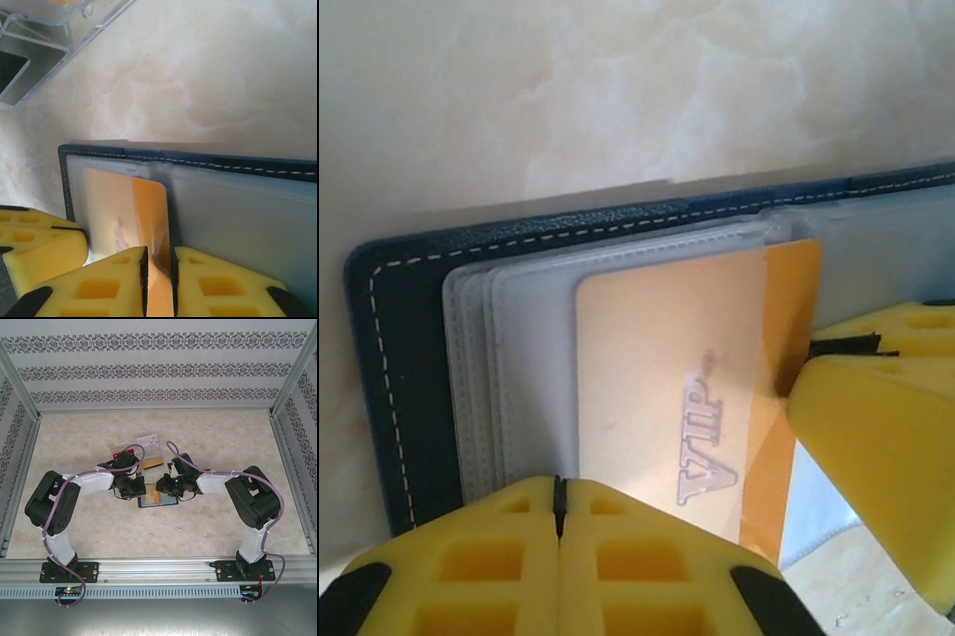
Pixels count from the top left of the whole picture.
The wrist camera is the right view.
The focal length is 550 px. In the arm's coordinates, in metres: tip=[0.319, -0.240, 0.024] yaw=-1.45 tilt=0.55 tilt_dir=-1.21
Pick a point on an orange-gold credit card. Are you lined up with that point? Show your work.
Orange-gold credit card: at (676, 373)
Spot straight below the gripper: (531, 474)
Gap right in the picture ≈ 0.024 m
Gap up in the picture ≈ 0.020 m
Picture right, in the arm's axes = (cos(yaw), sin(yaw)) = (cos(-1.45), sin(-1.45)) = (0.121, -0.993)
Picture up, in the arm's axes = (-sin(yaw), cos(yaw)) = (0.993, 0.121)
Move = gap right × picture right + gap up × picture up = 0.024 × (0.121, -0.993) + 0.020 × (0.993, 0.121) = (0.023, -0.021) m
New position = tip + move = (0.319, -0.240) + (0.023, -0.021) = (0.342, -0.261) m
Distance to move = √(0.023² + (-0.021)²) = 0.031 m
Lined up (within 0.02 m)? 0.031 ≥ 0.02, so no
